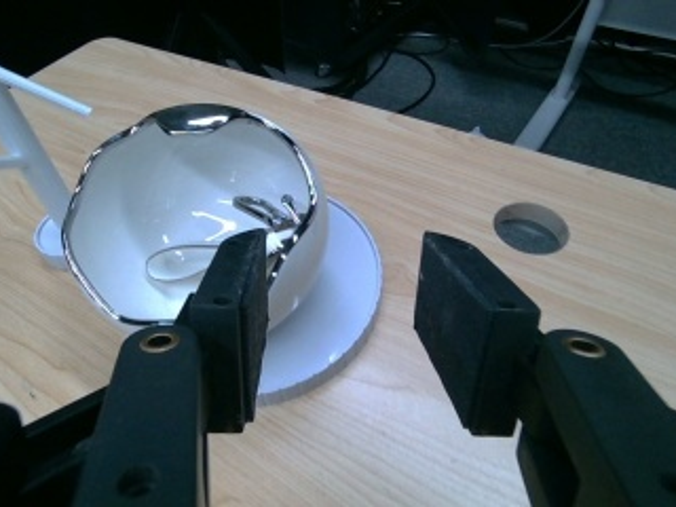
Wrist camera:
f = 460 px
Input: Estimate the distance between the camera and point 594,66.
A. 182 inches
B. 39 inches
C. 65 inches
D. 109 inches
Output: C
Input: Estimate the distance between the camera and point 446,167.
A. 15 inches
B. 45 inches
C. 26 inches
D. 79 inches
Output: A
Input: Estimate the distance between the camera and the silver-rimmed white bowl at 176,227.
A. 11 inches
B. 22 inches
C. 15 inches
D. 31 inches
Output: A
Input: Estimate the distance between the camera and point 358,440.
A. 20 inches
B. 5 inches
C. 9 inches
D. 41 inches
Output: C
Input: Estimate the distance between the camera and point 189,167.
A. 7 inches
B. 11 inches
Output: B
